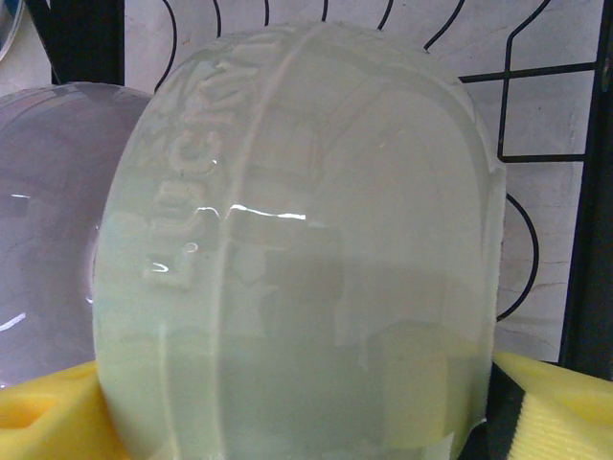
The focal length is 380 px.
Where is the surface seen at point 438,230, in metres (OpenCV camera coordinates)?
(0.026, 0.000, 0.071)

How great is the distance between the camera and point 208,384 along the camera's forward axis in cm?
6.4

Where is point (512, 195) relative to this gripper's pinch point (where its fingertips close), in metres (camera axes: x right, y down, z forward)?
(0.103, -0.053, 0.092)

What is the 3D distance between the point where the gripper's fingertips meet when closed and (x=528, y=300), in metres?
0.144

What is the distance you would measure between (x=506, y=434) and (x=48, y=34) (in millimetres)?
282

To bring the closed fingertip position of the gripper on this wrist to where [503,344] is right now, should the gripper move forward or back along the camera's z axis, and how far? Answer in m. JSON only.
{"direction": "forward", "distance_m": 0.098}

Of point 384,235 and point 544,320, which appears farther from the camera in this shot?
point 544,320

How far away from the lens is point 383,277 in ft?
0.217

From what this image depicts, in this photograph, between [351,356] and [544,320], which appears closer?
[351,356]

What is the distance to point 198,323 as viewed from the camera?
0.064m

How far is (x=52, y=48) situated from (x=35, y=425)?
9.18 inches

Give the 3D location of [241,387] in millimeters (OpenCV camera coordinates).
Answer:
(-10, 27, 64)

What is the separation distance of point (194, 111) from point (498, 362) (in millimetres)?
85

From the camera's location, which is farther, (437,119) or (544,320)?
(544,320)

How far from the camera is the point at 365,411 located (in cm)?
6.7

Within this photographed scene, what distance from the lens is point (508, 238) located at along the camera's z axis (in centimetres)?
18.6

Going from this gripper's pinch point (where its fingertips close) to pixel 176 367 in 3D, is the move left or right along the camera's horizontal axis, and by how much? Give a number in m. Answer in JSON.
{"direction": "left", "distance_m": 0.023}

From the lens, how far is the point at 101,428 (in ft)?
0.260

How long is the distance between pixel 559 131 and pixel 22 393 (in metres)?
0.216

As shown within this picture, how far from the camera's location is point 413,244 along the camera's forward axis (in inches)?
2.69

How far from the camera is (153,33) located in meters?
0.285

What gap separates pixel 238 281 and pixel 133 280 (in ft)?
0.069

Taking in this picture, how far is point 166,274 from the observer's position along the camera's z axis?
6.6 centimetres

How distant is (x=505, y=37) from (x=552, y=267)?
11.3 cm

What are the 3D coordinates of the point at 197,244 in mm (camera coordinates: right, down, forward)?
(-18, 2, 64)
